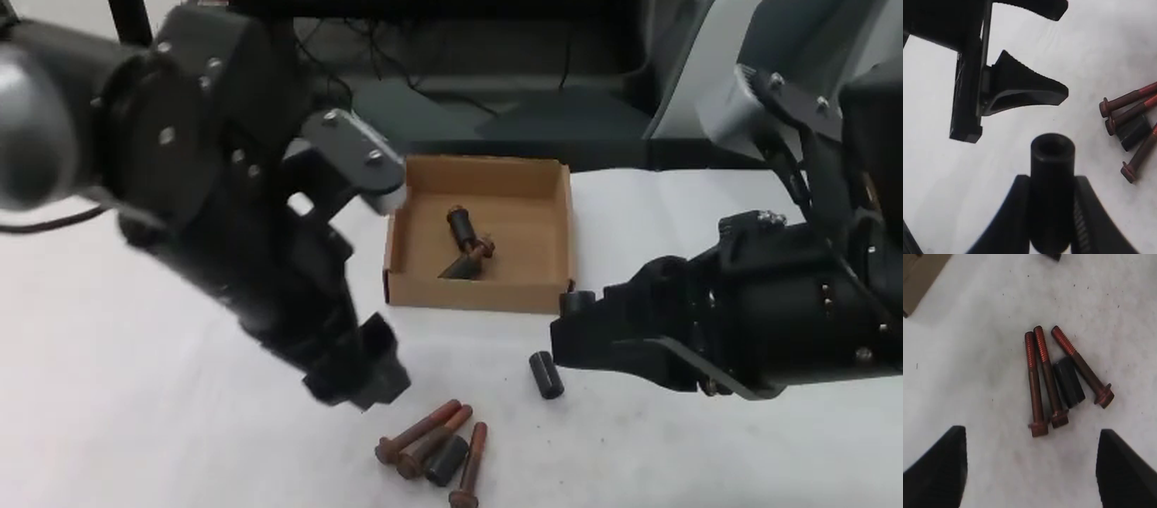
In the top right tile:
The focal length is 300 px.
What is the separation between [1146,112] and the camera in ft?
0.982

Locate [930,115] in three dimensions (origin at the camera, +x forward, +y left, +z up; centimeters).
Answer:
(52.2, 16.3, 2.0)

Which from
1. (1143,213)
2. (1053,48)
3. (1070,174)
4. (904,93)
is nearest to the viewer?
(1070,174)

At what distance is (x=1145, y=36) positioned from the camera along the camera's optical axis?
323mm

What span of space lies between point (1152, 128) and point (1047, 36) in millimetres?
199

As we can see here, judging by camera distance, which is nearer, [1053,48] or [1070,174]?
[1070,174]

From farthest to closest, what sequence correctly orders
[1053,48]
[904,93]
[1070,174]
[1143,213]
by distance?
[904,93] > [1053,48] > [1143,213] > [1070,174]

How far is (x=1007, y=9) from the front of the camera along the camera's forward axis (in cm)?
47.5

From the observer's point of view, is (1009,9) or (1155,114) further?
(1009,9)

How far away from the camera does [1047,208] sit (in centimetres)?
10.6

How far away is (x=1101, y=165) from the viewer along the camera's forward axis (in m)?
0.320

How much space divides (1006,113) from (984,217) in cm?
13.7

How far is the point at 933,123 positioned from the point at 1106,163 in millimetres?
311

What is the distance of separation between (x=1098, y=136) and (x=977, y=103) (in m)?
0.176

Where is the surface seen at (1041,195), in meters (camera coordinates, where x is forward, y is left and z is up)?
(0.105, -0.004, -0.023)

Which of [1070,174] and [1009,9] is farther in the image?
[1009,9]

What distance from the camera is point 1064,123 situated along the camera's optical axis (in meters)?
0.361

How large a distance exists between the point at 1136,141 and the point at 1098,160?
0.160ft

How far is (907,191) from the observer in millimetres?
503

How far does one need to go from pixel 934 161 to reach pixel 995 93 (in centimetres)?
31.3

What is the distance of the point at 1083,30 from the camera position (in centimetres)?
37.5

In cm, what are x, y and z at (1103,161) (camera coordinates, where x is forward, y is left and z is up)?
(32.0, -7.9, -3.7)

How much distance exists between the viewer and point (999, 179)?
0.400 m
